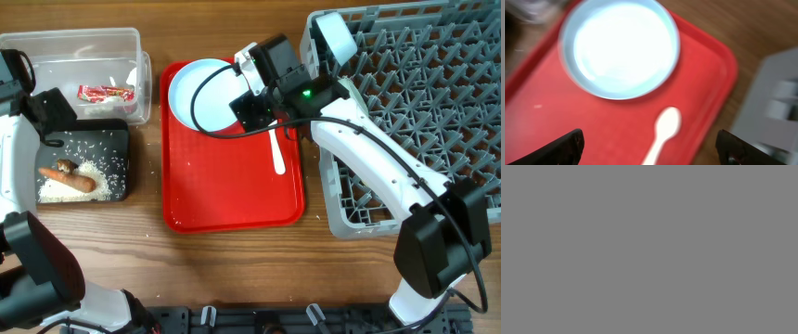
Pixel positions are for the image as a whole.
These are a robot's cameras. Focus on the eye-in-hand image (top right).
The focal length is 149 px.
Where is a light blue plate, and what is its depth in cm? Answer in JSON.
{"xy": [620, 47], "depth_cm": 25.2}
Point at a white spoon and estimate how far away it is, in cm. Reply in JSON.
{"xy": [663, 130], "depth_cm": 23.0}
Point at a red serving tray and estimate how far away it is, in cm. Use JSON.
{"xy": [574, 119], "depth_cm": 23.3}
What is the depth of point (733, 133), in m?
0.235
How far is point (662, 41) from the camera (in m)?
0.253
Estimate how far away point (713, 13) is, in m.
0.278
